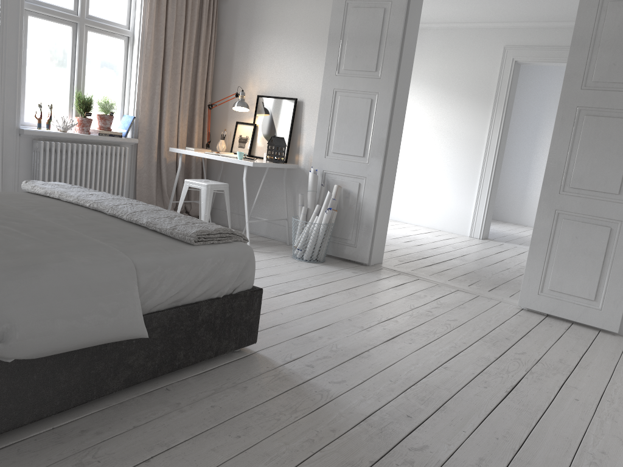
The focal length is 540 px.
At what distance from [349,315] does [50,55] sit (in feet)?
11.1

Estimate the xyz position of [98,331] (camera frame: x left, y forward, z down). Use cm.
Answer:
(69, 175, 32)

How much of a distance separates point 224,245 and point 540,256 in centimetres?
252

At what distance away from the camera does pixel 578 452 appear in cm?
207

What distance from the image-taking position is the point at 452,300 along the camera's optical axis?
4006 millimetres

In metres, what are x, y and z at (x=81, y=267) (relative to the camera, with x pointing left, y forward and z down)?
(0.77, 1.81, 0.12)

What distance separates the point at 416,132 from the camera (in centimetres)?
769

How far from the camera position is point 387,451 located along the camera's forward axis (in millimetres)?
1906

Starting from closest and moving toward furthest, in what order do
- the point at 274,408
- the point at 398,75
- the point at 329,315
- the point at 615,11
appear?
the point at 274,408
the point at 329,315
the point at 615,11
the point at 398,75

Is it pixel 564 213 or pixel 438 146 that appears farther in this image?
pixel 438 146

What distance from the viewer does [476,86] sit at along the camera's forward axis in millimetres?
7152

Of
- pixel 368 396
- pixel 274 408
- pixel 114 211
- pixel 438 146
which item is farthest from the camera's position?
pixel 438 146

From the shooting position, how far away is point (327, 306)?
3492 millimetres

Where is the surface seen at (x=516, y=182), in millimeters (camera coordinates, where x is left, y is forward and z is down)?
(-3658, 9611, -871)

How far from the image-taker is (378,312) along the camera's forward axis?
3.49 metres

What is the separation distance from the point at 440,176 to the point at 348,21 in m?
3.42

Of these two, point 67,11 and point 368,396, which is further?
point 67,11

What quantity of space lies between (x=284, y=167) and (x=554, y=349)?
2767 millimetres

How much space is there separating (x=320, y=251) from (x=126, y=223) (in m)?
2.40

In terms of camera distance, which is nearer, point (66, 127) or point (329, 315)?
point (329, 315)

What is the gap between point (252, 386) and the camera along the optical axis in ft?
7.40

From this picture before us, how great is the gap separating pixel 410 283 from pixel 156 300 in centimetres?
269

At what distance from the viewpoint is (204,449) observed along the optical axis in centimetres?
178
